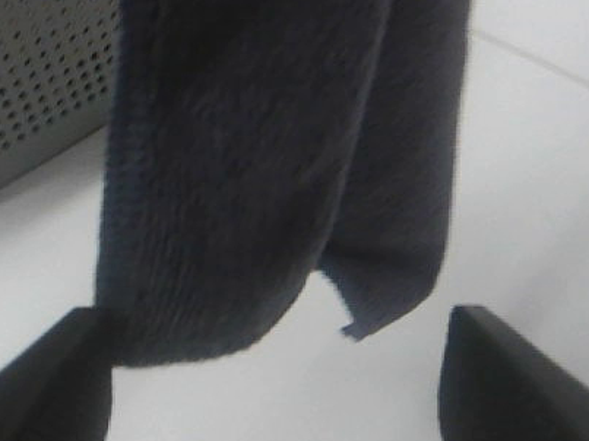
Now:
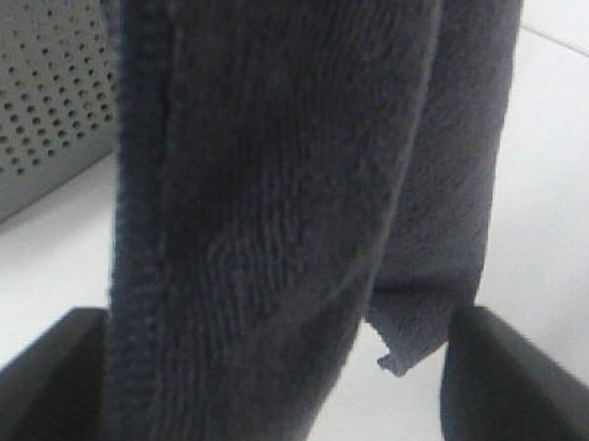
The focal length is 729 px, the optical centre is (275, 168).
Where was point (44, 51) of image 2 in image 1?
[17, 35]
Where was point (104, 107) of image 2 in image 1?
[74, 94]
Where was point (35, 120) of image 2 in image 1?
[6, 103]
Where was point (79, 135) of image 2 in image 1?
[49, 120]
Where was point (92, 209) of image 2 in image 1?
[66, 190]
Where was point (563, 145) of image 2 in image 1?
[515, 141]
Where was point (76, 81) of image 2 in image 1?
[47, 66]
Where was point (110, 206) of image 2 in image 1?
[77, 192]
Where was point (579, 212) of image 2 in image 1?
[529, 203]
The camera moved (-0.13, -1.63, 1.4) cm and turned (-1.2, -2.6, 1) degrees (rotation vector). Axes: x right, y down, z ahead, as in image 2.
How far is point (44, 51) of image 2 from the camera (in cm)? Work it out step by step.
Same point in image 1: (17, 35)
Lens distortion: small
Without the rotation = (17, 35) rotated by (1.2, 2.6, -1) degrees = (50, 25)
Shift in y = 25 − 51 = -26 px
Pixels from centre = 25 − 168 = -143 px
Depth = (focal length × move down − pixels from centre × move ahead) / shift = (729 × (-1.63) − (-143) × 1.4) / (-26) = (-1188.27 − (-200.2)) / (-26) = -988.07 / (-26) = 38.0 cm
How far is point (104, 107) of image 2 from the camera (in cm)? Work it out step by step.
Same point in image 1: (74, 94)
Lens distortion: small
Without the rotation = (74, 94) rotated by (1.2, 2.6, -1) degrees = (107, 83)
Shift in y = 83 − 107 = -24 px
Pixels from centre = 83 − 168 = -85 px
Depth = (focal length × move down − pixels from centre × move ahead) / shift = (729 × (-1.63) − (-85) × 1.4) / (-24) = (-1188.27 − (-119)) / (-24) = -1069.27 / (-24) = 44.6 cm
